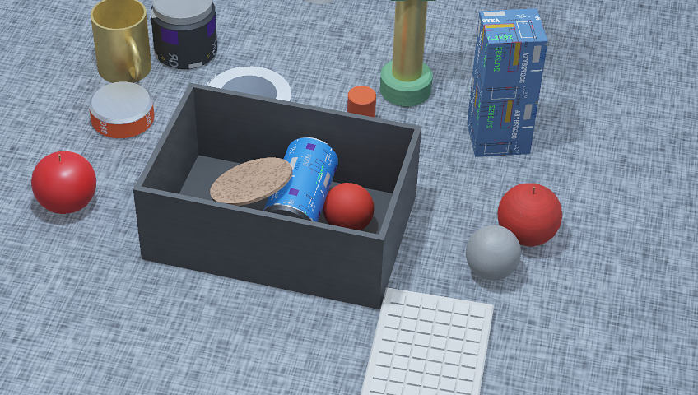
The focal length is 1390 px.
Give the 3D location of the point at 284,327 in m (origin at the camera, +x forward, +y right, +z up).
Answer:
(1.628, -0.076, -0.153)

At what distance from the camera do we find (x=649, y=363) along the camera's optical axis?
160.3 cm

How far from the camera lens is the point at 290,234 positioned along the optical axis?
5.249 feet

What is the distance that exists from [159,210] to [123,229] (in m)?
0.124

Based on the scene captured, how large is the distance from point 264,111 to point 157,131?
194 millimetres

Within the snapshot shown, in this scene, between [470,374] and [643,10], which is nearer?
[470,374]

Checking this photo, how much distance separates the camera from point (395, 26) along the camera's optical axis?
1.846 metres

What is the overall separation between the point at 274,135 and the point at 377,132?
13.9 centimetres

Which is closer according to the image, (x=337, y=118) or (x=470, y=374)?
(x=470, y=374)

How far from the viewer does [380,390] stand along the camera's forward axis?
1.545m

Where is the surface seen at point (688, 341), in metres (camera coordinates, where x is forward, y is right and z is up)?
(1.627, 0.398, -0.169)

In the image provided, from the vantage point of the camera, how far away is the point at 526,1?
2090 millimetres

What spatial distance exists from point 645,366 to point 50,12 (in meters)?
1.012

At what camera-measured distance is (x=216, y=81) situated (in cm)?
186.6

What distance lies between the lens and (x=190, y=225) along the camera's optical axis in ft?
5.356

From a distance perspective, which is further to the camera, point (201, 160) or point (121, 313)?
point (201, 160)

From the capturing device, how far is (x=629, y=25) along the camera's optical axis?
2054 mm
